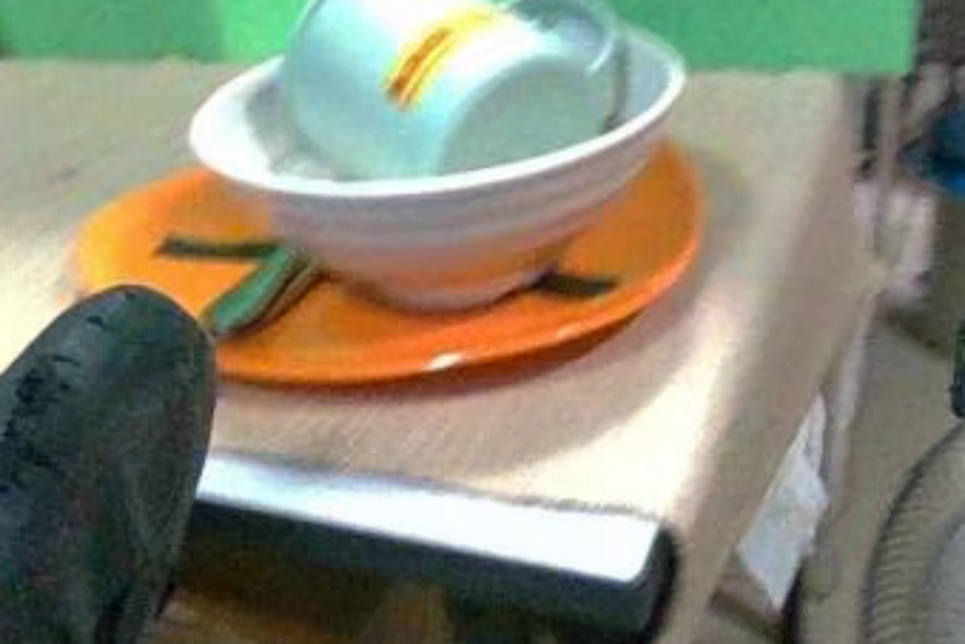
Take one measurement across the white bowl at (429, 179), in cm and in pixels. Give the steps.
Actual size ≈ 12.1 cm
Endpoints: (244, 194), (644, 162)
Size in the image = √((644 - 244)² + (194 - 162)²) = 401 px
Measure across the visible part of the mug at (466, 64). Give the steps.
Actual size ≈ 11.5 cm
Endpoints: (283, 64), (624, 64)
Size in the image = 624 - 283 = 341 px
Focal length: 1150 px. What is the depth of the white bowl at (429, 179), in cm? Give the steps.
Depth = focal length × actual size / size in the image = 1150 × 12.1 / 401 = 34.7 cm
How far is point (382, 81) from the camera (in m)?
0.35
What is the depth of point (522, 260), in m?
0.36
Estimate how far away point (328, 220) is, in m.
0.33
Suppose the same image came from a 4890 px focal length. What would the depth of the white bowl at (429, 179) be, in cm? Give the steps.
Depth = focal length × actual size / size in the image = 4890 × 12.1 / 401 = 147.6 cm
